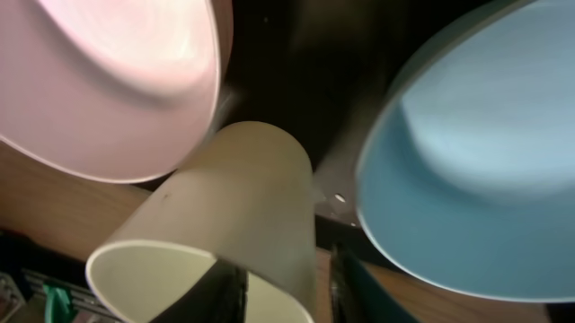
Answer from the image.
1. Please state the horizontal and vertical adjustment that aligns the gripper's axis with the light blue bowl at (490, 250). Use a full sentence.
To center the light blue bowl at (490, 250) on the tool axis, the gripper moves 3.7 inches right and 0.8 inches down.
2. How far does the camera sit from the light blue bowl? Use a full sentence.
The light blue bowl appears at a camera distance of 5.2 inches.
